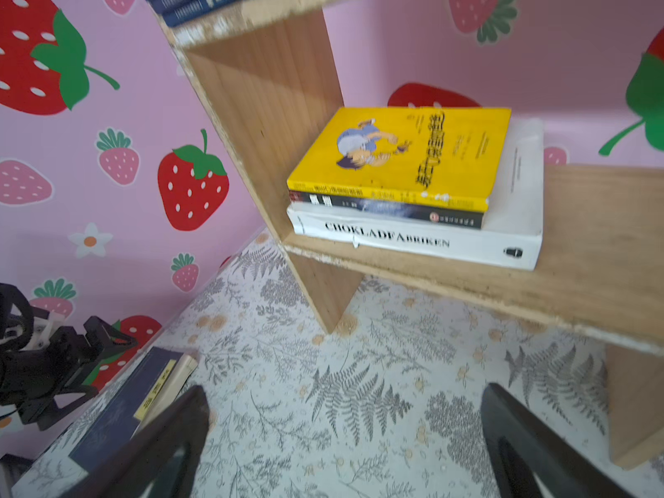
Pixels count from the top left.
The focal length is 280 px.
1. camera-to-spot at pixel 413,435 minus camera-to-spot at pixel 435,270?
Approximately 104 mm.
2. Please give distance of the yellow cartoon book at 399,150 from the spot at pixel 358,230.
Close to 89 mm.
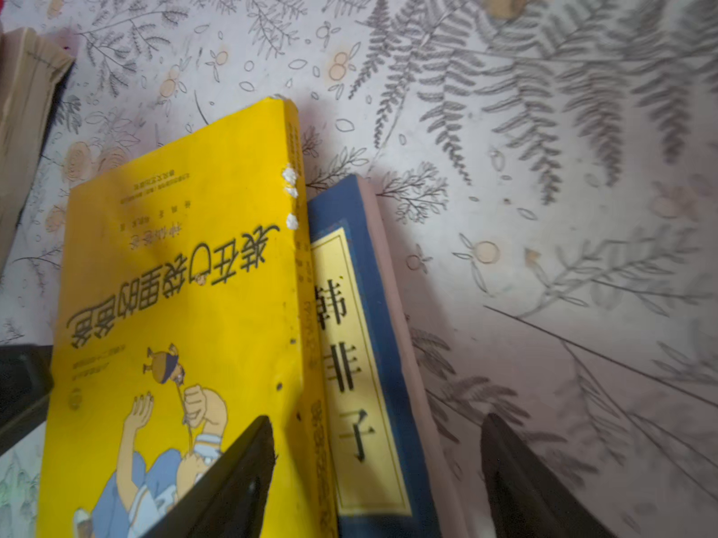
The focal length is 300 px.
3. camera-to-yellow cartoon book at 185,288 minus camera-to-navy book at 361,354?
Approximately 28 mm.
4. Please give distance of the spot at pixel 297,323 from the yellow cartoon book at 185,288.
Close to 58 mm.
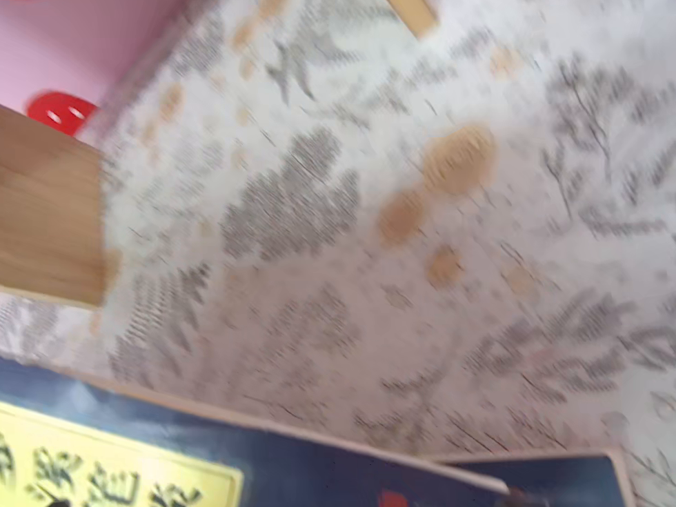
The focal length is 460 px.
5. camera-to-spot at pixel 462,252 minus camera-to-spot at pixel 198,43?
Approximately -217 mm.
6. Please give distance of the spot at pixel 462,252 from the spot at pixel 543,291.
Close to 42 mm.
